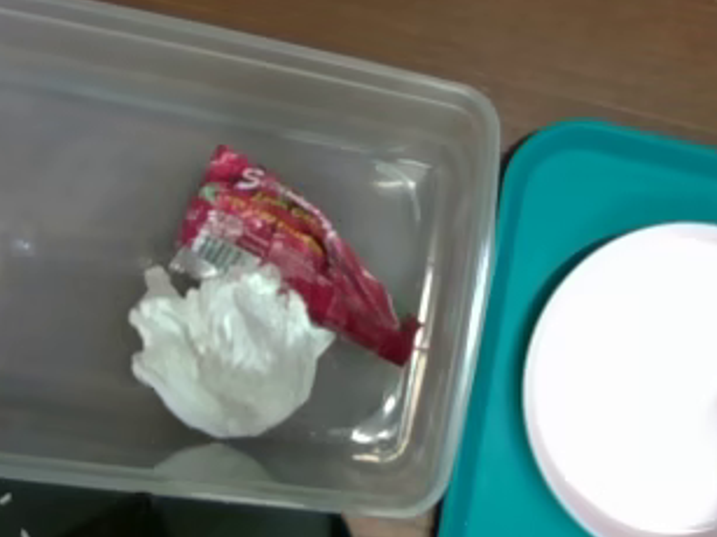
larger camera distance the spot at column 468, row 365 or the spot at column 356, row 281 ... spot at column 356, row 281
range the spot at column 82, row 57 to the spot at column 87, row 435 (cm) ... 18.4
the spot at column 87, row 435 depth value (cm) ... 40.6
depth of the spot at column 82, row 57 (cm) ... 38.5
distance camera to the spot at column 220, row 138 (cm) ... 42.3
